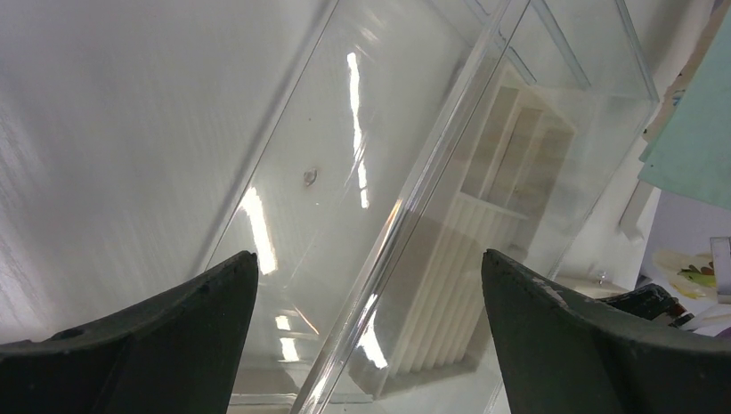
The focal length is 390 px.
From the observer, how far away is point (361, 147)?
222 millimetres

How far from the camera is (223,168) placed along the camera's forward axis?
0.181 meters

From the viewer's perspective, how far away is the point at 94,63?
0.461 ft

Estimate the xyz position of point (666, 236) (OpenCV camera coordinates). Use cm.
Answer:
(51.5, 5.0, 64.2)

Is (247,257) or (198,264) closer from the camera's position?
(247,257)

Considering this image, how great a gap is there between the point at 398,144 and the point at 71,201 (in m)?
0.165

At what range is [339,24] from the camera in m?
0.190

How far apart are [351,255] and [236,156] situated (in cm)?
9.9

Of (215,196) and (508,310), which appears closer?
(508,310)

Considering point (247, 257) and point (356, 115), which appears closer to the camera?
point (247, 257)

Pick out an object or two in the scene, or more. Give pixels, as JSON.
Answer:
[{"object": "clear plastic box", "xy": [489, 101]}]

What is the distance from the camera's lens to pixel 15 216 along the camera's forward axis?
5.60 inches

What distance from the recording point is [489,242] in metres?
0.336

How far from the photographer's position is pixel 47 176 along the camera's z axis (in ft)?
0.471

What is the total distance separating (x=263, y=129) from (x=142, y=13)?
2.54 inches

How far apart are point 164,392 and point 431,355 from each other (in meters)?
0.295

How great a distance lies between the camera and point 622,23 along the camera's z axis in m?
0.349

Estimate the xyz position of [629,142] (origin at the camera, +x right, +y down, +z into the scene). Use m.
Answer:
(0.313, -0.076, 0.447)
